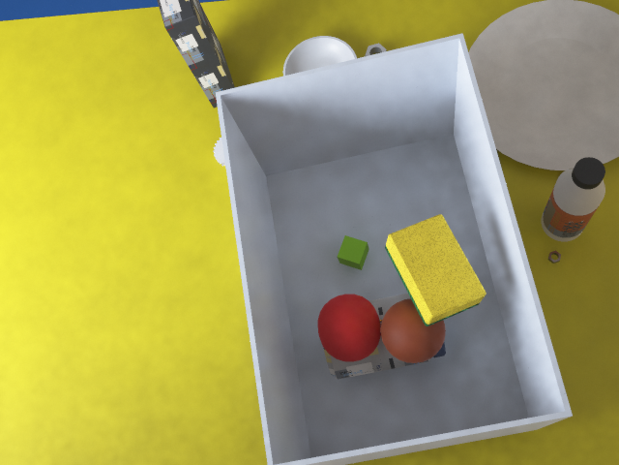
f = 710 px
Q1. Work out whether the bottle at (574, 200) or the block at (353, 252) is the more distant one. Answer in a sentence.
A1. Comparing how far the bottle at (574, 200) and the block at (353, 252) are from the camera, the farther is the block.

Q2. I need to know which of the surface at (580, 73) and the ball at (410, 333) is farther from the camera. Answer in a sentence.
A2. Comparing how far the surface at (580, 73) and the ball at (410, 333) are from the camera, the farther is the surface at (580, 73).

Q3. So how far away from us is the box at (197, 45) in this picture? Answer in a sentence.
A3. The z-distance from the camera to the box at (197, 45) is 0.855 m.

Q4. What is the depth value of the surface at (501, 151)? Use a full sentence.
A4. The camera's distance to the surface at (501, 151) comes out to 0.887 m.

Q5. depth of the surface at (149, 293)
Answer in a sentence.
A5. Looking through the camera, the surface at (149, 293) is about 0.920 m away.

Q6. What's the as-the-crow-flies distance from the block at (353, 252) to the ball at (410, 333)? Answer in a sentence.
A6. The distance from the block at (353, 252) to the ball at (410, 333) is 0.195 m.

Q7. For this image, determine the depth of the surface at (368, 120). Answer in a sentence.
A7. The camera sees the surface at (368, 120) at a depth of 0.845 m.

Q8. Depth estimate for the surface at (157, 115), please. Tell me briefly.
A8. The surface at (157, 115) sits 1.002 m from the camera.

